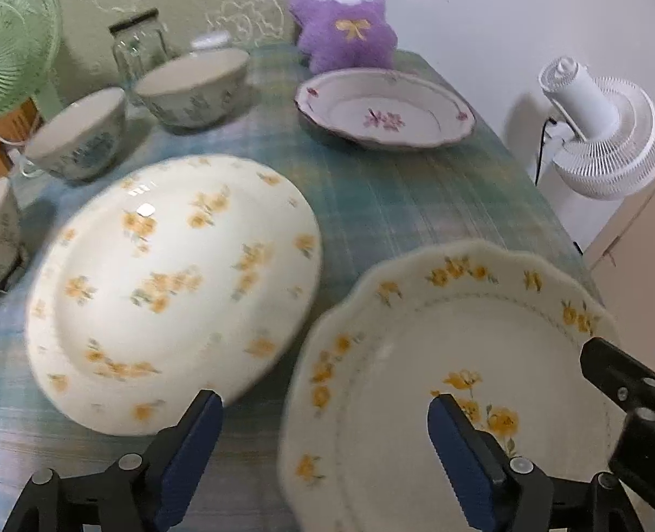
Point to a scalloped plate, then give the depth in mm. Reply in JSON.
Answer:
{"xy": [450, 362], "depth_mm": 166}

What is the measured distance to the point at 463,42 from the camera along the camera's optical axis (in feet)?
1.60

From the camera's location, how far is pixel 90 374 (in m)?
0.14

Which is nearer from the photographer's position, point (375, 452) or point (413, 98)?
point (375, 452)

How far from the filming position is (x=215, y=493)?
133 millimetres

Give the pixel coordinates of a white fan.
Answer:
[602,130]

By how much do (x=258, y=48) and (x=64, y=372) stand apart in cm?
54.5

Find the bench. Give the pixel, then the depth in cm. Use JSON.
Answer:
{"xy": [407, 200], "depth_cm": 25.3}

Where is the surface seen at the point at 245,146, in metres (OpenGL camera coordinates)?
(-0.078, 0.116, -0.299)

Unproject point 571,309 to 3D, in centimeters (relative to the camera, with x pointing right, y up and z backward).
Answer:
(15.2, -2.2, -16.6)

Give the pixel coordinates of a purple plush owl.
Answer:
(344, 13)

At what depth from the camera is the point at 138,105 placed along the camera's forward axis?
39.1 cm

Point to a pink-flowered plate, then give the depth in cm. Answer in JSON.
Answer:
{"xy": [382, 111], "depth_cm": 33.1}

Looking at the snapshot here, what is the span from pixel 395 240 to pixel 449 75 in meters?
0.52

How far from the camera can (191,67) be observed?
317 mm

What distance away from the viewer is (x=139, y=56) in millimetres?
320

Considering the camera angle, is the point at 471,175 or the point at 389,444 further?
the point at 471,175

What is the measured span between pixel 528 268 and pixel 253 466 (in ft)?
0.63

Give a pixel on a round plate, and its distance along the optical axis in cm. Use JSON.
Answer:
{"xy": [168, 287], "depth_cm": 19.9}

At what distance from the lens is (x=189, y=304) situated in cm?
19.0

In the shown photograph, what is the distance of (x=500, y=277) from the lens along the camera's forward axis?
0.18 metres

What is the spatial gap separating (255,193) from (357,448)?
0.17 meters

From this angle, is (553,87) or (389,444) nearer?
(389,444)
